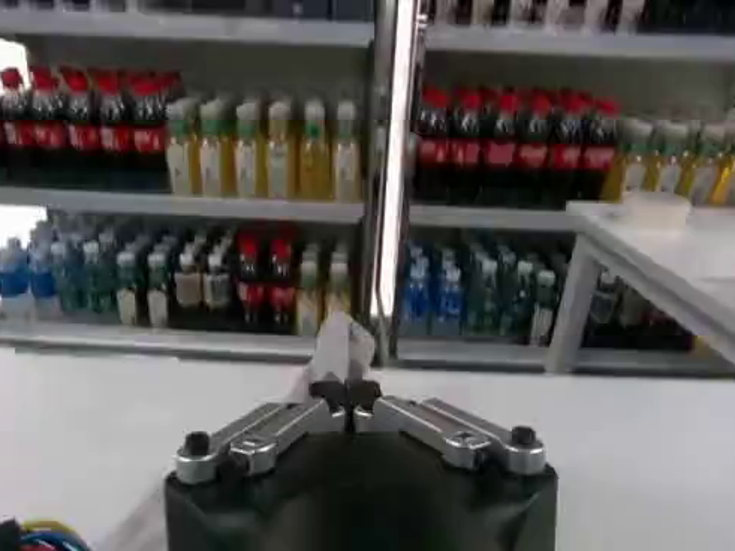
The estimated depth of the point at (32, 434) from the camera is 27.2 centimetres.
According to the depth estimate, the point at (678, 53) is 100.3 centimetres from the camera.
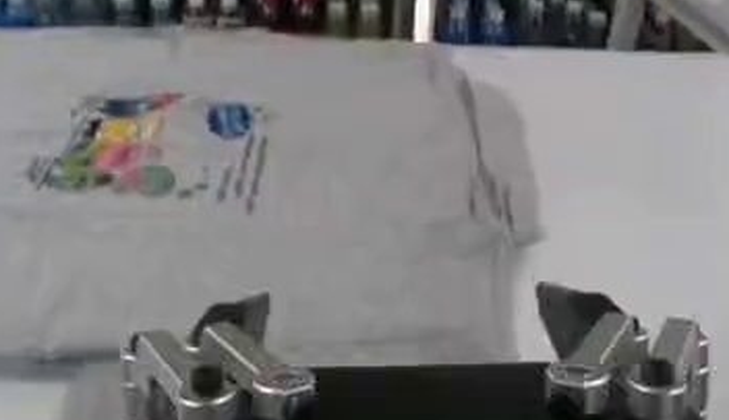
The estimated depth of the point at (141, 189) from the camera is 42.3 centimetres.
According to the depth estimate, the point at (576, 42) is 140.0 centimetres from the camera.
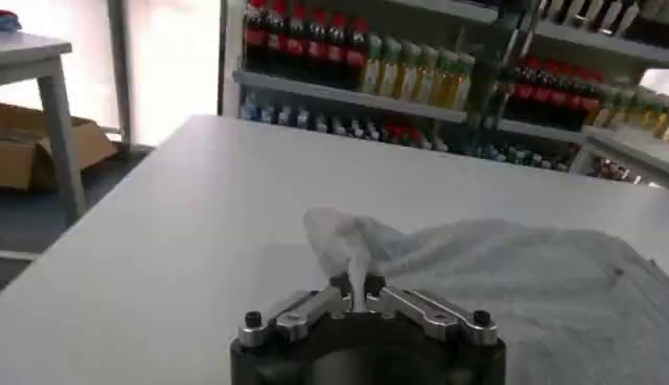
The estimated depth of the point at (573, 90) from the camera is 134.1 centimetres.
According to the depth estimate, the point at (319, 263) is 27.2 centimetres from the camera.
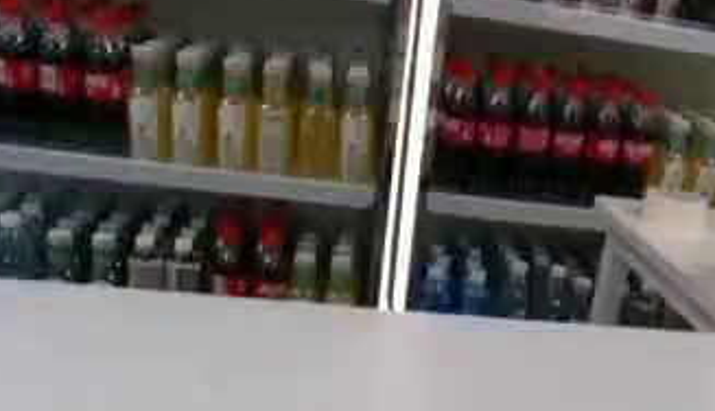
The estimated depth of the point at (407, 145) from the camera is 118.3 centimetres.
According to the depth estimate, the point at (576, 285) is 137.2 centimetres from the camera.
